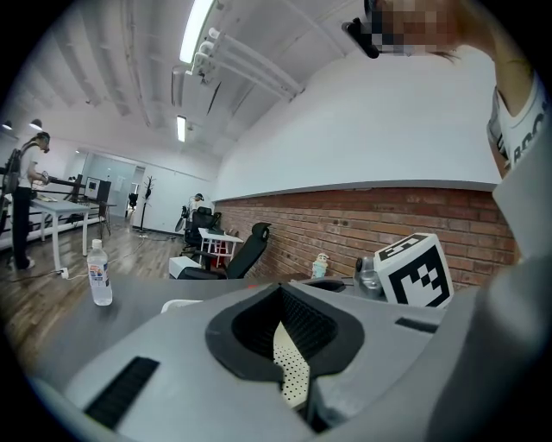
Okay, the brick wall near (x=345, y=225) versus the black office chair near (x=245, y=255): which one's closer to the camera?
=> The brick wall.
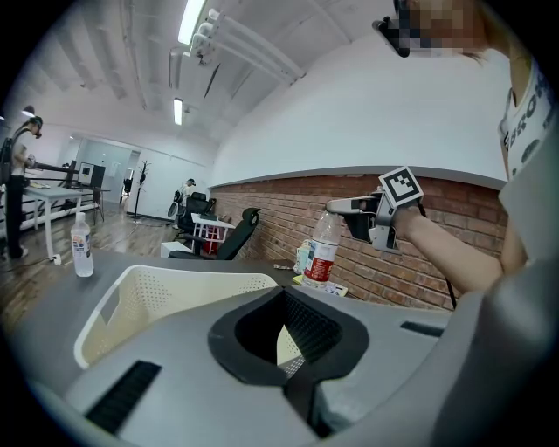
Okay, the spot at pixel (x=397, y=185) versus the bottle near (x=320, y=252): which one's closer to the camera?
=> The spot at pixel (x=397, y=185).
